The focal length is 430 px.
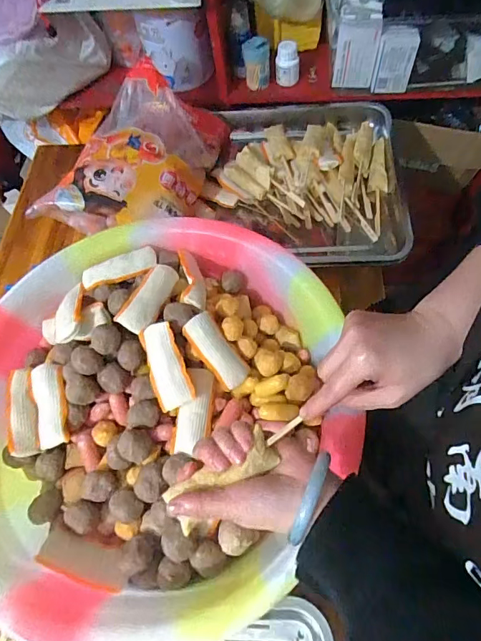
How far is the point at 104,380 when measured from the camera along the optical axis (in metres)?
0.529

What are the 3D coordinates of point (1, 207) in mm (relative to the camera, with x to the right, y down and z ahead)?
(-593, -286, 1088)

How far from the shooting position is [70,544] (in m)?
0.498

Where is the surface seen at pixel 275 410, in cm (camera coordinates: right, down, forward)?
(4.2, 10.3, 51.8)

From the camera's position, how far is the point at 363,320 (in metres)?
0.336

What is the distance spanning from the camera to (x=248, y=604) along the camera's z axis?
1.320ft

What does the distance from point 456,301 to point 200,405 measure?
30.9cm

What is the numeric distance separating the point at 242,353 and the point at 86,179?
34.1 cm

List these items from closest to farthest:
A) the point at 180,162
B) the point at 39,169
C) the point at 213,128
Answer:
1. the point at 180,162
2. the point at 213,128
3. the point at 39,169

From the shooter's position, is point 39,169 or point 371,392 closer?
point 371,392

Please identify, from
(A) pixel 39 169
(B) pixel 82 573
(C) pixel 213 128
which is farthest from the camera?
(A) pixel 39 169

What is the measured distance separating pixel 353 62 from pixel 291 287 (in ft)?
1.445

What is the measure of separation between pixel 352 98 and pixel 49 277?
0.595 m

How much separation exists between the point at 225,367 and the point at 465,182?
81.2 cm

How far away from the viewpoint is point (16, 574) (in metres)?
0.457

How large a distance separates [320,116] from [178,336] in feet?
1.635

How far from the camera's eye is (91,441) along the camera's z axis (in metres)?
0.531

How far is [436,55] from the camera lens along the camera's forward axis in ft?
2.317

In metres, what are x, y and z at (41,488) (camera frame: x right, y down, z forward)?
(-0.230, 0.191, 0.540)

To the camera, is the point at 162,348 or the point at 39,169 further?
the point at 39,169

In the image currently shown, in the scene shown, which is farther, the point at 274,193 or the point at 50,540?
the point at 274,193

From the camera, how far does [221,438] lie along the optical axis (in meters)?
0.362

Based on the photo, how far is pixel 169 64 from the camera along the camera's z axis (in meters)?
0.728
